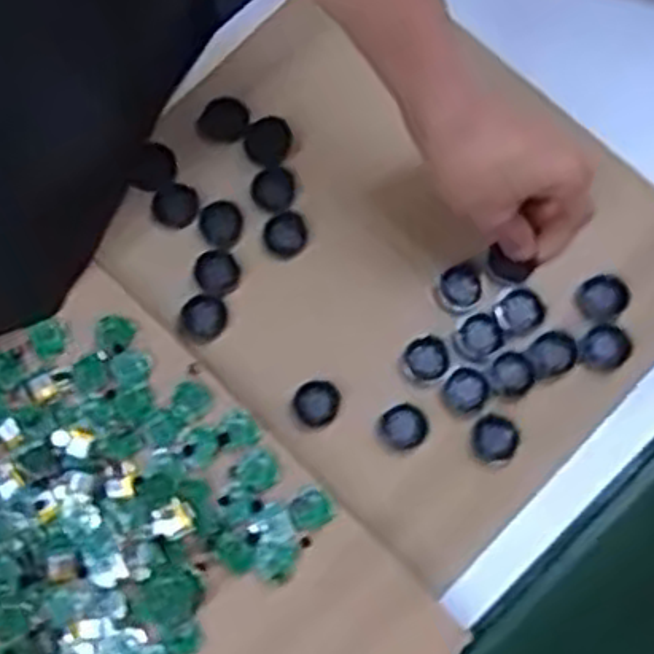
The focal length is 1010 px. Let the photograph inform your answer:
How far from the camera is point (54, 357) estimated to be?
2.022 feet

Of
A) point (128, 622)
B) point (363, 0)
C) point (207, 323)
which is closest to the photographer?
point (363, 0)

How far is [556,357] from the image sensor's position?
651mm

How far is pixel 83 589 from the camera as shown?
0.585 metres

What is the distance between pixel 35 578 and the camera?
0.582 meters

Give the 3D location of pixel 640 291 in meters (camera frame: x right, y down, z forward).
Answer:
(0.197, -0.023, 0.652)

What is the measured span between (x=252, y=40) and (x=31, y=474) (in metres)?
0.322

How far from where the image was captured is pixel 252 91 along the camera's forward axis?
687 mm

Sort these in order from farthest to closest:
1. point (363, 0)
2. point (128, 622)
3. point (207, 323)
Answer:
point (207, 323) > point (128, 622) > point (363, 0)

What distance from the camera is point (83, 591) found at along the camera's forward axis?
0.585 m

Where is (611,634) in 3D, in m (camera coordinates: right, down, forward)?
(0.181, 0.196, 0.669)

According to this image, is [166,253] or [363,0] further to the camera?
[166,253]

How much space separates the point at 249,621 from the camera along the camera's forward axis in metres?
0.598

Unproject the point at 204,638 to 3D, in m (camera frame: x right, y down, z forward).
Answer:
(-0.072, 0.180, 0.587)

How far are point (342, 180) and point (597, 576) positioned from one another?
0.309 meters

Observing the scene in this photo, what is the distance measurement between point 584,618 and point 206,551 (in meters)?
0.258

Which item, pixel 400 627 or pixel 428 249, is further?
pixel 428 249

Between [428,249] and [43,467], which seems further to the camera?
[428,249]

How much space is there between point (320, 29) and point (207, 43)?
7.8 cm

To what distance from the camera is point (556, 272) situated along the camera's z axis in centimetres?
66.0

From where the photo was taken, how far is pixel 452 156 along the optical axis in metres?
0.558

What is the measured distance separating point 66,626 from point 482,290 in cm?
32.7

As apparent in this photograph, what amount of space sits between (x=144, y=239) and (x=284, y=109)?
132mm
